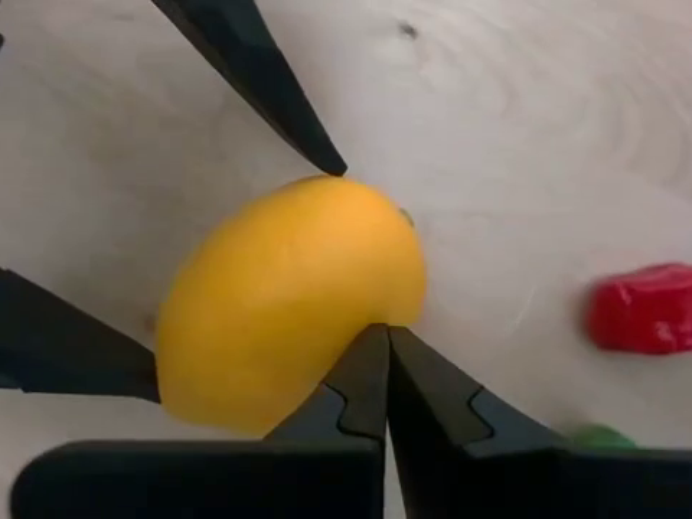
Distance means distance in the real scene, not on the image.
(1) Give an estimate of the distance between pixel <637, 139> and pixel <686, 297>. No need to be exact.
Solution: 2 in.
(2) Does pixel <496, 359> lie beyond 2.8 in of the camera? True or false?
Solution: True.
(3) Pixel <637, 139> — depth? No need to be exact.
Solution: 6 in.
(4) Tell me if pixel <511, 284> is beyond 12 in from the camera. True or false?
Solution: False.
